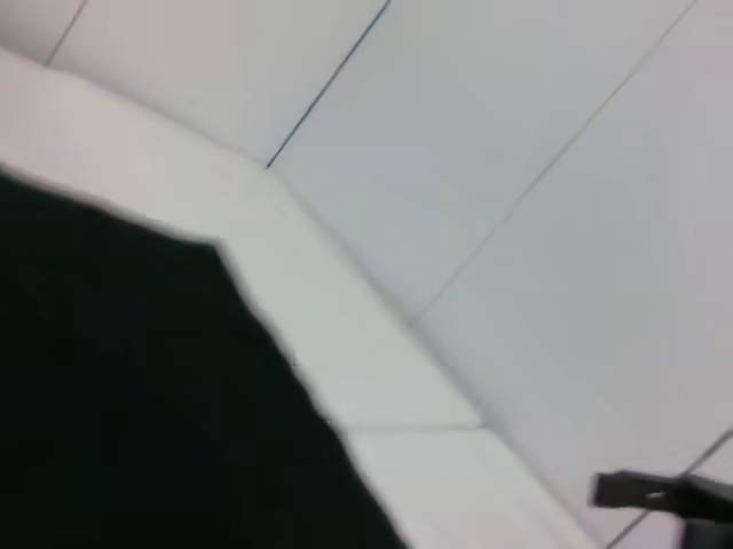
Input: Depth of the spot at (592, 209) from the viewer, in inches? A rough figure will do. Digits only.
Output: 33
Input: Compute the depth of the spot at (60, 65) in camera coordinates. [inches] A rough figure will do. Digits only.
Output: 34
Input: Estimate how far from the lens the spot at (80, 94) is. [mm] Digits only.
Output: 822
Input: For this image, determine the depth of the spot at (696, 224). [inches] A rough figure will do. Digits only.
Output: 31
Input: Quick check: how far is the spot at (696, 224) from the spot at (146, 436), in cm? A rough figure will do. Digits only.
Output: 64
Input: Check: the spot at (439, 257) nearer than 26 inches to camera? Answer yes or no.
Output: No
